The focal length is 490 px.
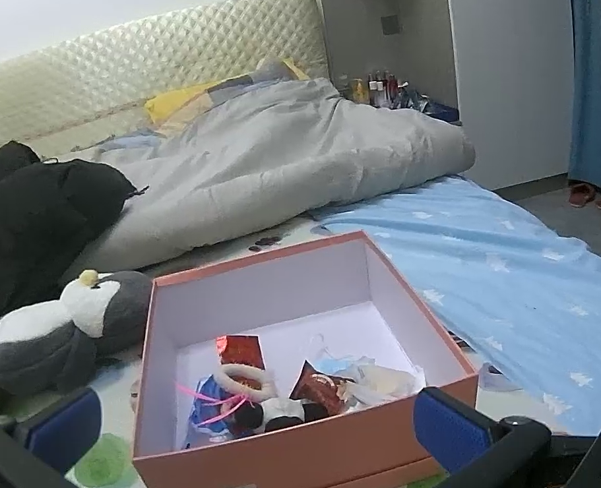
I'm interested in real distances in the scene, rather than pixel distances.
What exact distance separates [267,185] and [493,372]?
1.856 feet

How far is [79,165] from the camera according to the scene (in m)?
0.83

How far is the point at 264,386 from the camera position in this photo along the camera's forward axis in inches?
21.04

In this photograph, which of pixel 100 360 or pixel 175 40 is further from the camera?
pixel 175 40

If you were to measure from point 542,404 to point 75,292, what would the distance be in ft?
2.12

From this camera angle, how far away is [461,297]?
0.70 m

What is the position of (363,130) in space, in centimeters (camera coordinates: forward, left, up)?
(124.3, -16.4, 29.5)

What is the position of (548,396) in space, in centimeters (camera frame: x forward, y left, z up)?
(49.2, -28.8, -16.8)

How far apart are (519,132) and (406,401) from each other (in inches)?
81.33

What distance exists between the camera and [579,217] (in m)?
2.02

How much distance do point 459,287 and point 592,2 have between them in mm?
1948

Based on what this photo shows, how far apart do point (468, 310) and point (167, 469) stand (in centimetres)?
47.7

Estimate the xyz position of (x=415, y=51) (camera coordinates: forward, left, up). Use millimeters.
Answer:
(2132, -550, 904)

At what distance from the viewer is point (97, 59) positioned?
6.194 feet

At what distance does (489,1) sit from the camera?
1.78m

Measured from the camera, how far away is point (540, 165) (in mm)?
2221

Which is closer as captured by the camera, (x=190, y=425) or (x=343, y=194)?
(x=190, y=425)

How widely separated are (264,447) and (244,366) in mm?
171

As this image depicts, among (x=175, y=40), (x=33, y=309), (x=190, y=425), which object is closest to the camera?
(x=190, y=425)

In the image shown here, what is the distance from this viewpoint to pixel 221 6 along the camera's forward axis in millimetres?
1930

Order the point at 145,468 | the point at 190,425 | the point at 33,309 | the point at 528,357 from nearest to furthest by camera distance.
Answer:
the point at 145,468 < the point at 190,425 < the point at 528,357 < the point at 33,309

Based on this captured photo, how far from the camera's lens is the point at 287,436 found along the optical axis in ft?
1.22

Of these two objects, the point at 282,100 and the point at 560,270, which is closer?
the point at 560,270
